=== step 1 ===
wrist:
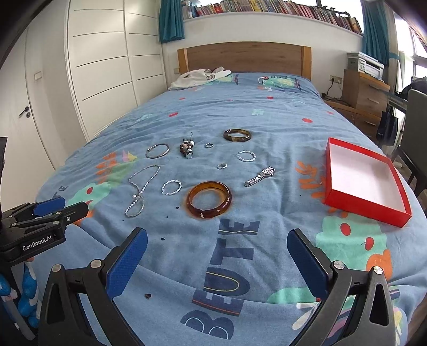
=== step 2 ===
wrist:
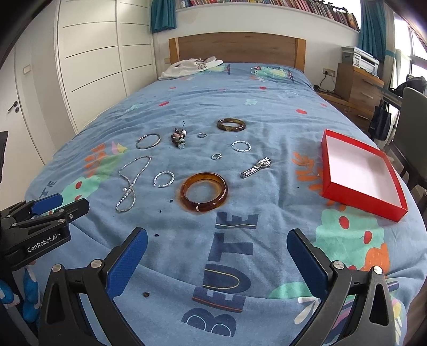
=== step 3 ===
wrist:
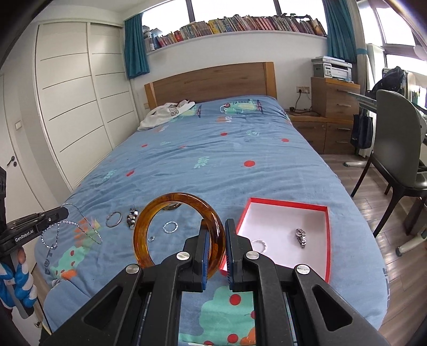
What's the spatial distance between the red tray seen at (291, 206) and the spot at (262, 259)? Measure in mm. 342
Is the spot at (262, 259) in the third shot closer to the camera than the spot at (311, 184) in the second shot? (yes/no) Yes.
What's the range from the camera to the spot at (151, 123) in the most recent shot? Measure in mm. 1498
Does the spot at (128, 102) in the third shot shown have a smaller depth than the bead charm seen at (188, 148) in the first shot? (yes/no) No.
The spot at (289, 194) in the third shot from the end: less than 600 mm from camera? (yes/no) Yes.
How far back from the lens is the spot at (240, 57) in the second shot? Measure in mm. 1431
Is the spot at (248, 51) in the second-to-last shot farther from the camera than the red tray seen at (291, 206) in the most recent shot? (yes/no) Yes.
